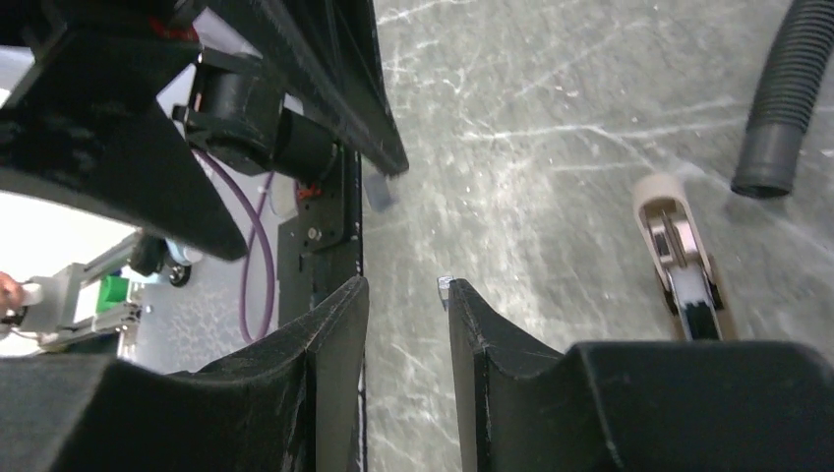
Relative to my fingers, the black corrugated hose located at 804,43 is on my right.
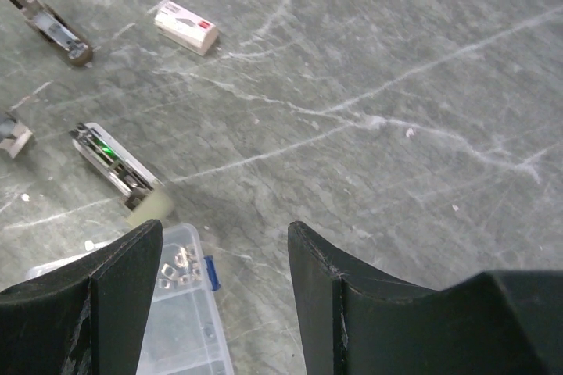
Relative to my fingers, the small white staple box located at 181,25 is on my left.
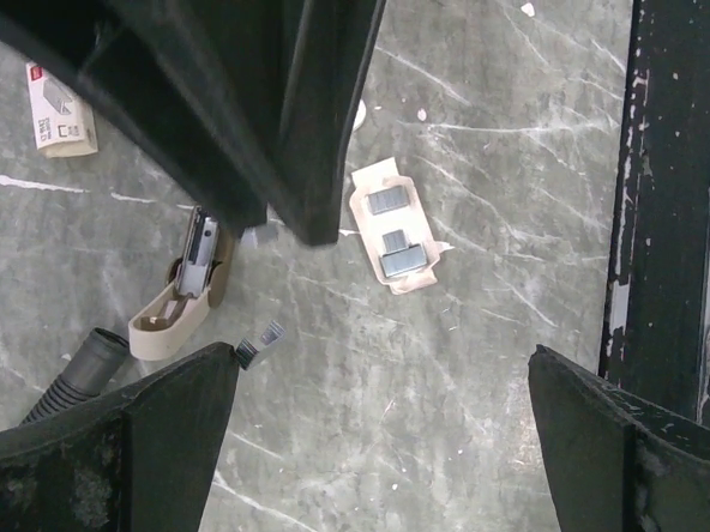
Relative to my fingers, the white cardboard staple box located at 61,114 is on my left.
